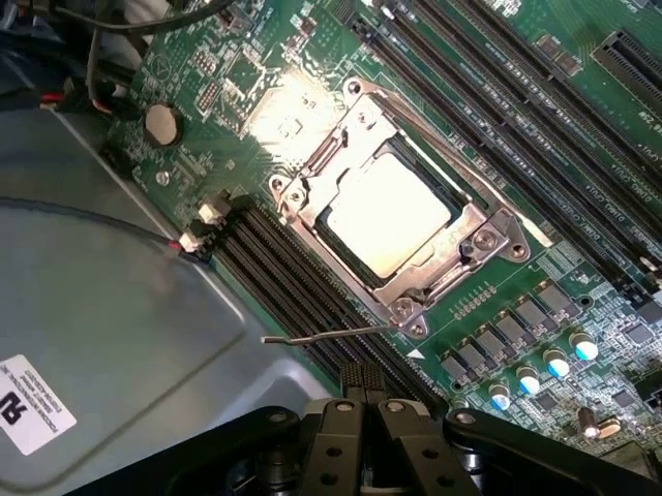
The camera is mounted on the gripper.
How far does the thin lever seen at [322, 335] sit from the cpu seen at [387, 213] (metres)? Reply in plain English. They're about 0.073 m apart.
Is the thin lever seen at [322, 335] further back in the scene than the cpu seen at [387, 213]? Reply YES or NO. YES
Next, the distance between the spot at pixel [297, 168] and the spot at pixel [40, 214]. [metres] Reply in plain English. Looks like 0.115 m.
The spot at pixel [51, 403]: less than 0.3 m from camera? Reply YES or NO. YES
